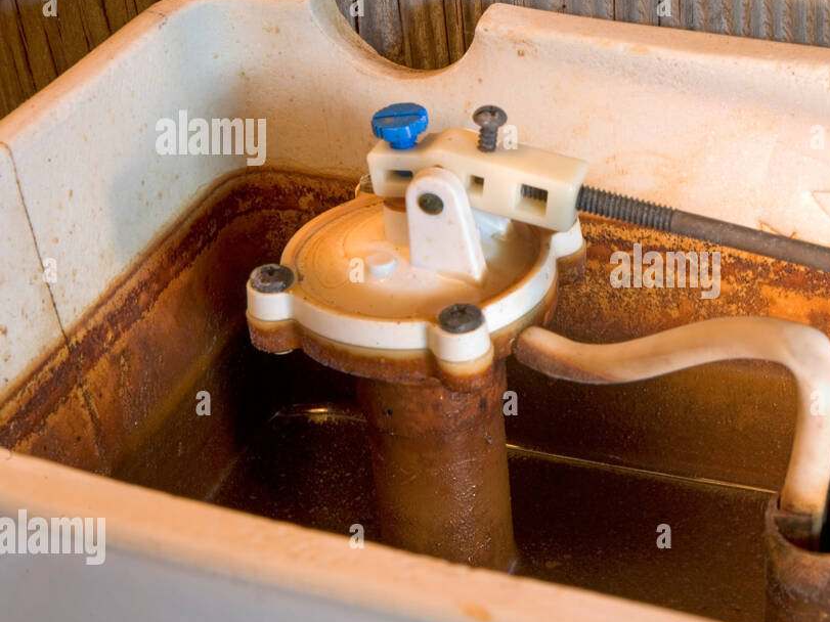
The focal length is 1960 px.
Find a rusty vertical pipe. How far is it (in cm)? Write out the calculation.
Location: (442, 469)
Edge pixels: (412, 384), (474, 565)
Span in pixels = √((474 − 412)² + (565 − 384)²) = 191 px
Physical span ≈ 4.8 cm
Distance = focal length × physical span ÷ span in pixels = 1960 × 4.8 ÷ 191 = 49.3 cm
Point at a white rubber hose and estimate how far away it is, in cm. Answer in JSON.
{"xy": [708, 351], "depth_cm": 44.7}
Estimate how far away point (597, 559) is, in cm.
54.0
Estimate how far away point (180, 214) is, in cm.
53.0
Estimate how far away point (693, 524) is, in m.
0.55
